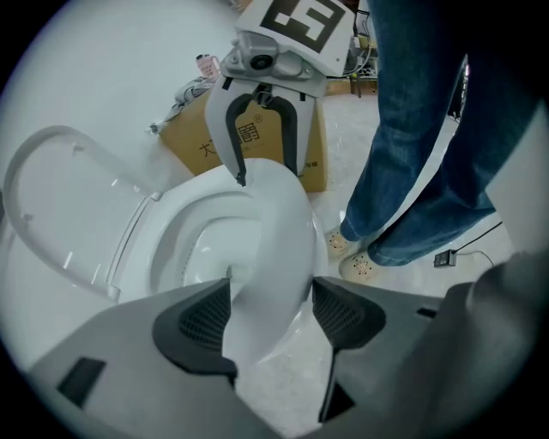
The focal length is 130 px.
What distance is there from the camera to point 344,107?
1.137m

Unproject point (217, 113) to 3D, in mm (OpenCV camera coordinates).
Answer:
(-50, -94, 92)

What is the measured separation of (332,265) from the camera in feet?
1.560

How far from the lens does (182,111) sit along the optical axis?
0.408 metres

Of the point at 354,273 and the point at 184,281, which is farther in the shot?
the point at 354,273

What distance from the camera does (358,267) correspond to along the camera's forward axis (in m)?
0.390

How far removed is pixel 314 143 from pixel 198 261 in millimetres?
623

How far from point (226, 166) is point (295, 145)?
0.074m

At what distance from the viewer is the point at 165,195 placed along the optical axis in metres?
0.350

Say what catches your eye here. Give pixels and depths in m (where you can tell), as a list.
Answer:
- bowl [193, 254]: 0.376 m
- white toilet seat [272, 245]
- lid [52, 196]

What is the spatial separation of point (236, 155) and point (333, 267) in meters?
0.520

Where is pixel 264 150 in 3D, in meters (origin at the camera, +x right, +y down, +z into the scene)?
(-0.038, -0.305, 0.542)

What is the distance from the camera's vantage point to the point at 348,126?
0.923 meters

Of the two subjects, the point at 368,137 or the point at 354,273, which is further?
the point at 368,137

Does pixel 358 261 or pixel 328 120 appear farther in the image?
pixel 328 120

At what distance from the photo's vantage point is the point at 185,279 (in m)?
0.339

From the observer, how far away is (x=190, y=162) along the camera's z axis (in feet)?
2.186

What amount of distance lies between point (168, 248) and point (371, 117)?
71.19 inches
